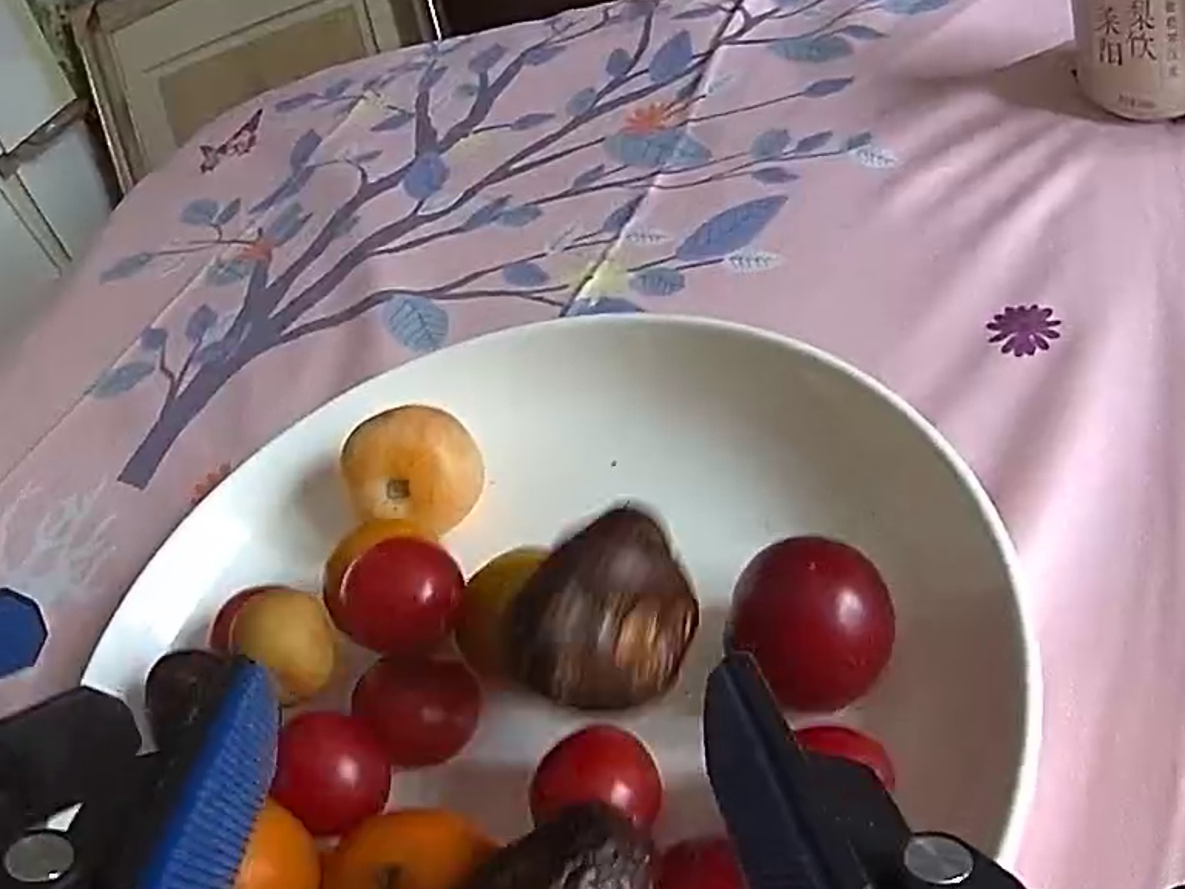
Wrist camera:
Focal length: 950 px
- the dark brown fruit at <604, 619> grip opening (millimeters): 45
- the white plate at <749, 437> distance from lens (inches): 10.5
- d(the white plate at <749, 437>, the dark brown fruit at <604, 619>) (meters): 0.085
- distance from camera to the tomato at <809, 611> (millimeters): 194
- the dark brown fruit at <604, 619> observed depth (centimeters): 20.8
